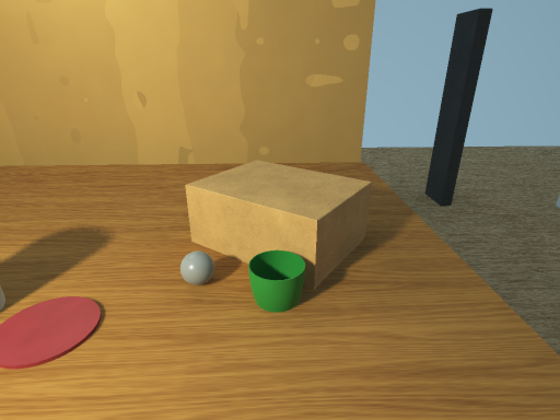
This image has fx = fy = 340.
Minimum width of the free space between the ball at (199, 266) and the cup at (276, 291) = 0.05 m
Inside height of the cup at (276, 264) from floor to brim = 0.04 m
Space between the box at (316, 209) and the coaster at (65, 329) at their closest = 0.16 m
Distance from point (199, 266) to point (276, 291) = 0.10 m
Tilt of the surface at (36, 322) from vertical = 90 deg
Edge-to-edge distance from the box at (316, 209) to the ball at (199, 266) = 0.04 m
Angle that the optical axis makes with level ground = 23 deg
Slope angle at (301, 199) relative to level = 0 deg
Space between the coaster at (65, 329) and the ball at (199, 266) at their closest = 0.09 m
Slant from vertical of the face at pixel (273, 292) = 5 deg
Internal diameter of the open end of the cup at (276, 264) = 0.06 m
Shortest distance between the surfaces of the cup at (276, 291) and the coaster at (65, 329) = 0.16 m
